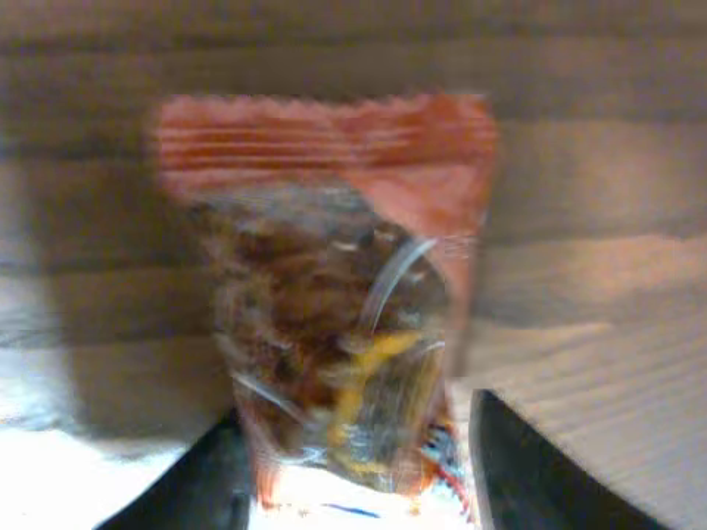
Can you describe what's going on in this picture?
A small red-orange packet with a clear window lies on a brown wooden-looking surface, showing dark brown contents with a streak of yellow. The dark tips of a gripper reach in from the bottom on either side of it. The image is blurry, and bright glare washes out the lower left.

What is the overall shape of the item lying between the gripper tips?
Roughly rectangular, narrowing toward the bottom

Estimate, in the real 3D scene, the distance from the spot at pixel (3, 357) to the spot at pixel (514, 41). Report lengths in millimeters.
Approx. 98 mm.

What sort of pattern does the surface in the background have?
It has a wood-grain look, with darker and lighter brown bands running across it.

